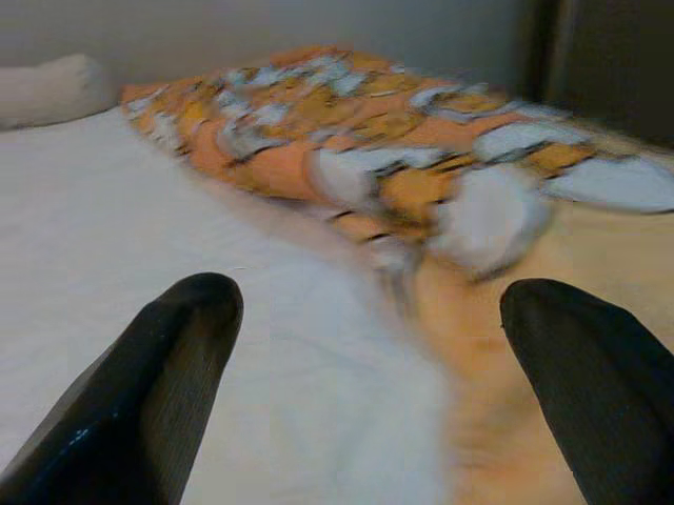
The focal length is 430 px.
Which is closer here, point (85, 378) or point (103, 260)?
point (85, 378)

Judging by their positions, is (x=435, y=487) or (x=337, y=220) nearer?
(x=435, y=487)

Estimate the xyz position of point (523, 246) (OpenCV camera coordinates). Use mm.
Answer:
(114, -4, 271)

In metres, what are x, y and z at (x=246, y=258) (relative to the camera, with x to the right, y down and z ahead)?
(-0.095, 0.005, 0.439)

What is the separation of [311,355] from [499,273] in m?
0.146

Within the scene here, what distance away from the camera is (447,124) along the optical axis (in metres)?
0.624

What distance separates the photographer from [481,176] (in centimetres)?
33.4

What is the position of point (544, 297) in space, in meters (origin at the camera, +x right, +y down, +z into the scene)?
(0.042, 0.009, 0.089)

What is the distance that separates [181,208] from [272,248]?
187 mm

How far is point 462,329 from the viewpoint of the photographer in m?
0.272

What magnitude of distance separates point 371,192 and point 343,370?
155 millimetres

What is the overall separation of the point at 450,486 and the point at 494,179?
21.3cm

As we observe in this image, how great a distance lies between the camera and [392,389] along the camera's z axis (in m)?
0.287

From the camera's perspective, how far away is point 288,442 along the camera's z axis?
0.268 meters

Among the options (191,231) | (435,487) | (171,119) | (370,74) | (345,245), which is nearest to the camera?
(435,487)

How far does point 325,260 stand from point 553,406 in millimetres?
334

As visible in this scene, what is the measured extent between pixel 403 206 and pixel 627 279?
17.4 centimetres

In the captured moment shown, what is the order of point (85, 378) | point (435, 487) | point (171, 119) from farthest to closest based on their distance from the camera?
point (171, 119), point (435, 487), point (85, 378)

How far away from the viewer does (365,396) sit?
285 mm

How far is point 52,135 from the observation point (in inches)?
36.81

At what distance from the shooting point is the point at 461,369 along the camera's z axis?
0.262 meters

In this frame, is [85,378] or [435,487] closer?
[85,378]

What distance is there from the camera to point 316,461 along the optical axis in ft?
0.838
